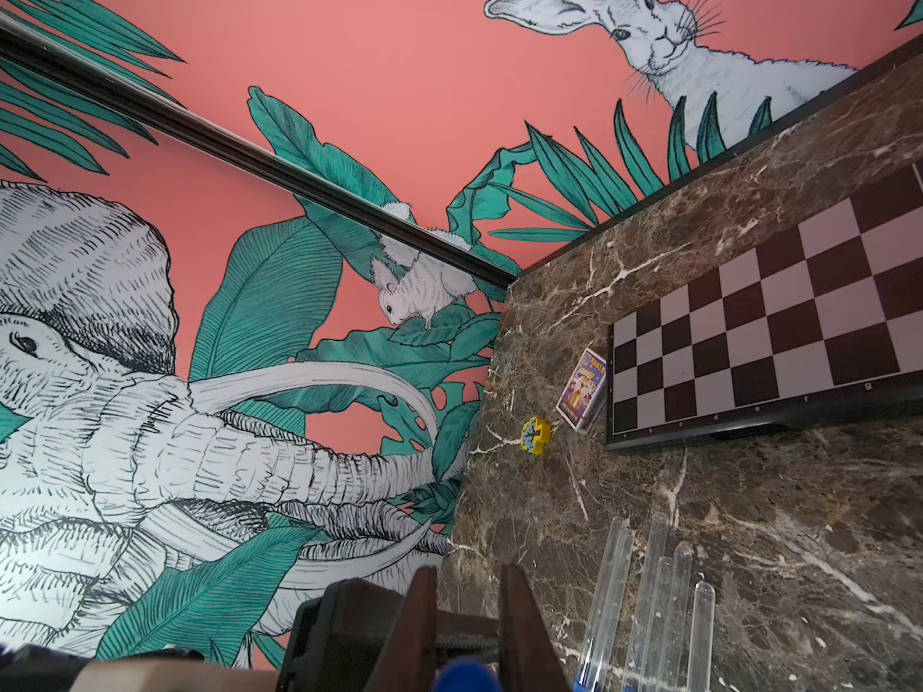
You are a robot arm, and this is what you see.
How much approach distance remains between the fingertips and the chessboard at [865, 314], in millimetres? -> ~174 mm
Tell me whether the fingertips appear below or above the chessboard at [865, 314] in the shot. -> below
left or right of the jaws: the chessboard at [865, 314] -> right
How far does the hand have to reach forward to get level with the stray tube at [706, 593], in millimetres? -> ~137 mm
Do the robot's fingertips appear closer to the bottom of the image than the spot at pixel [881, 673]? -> no
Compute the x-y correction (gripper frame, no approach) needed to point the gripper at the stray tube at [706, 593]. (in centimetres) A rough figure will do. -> 19 cm to the right, 21 cm down
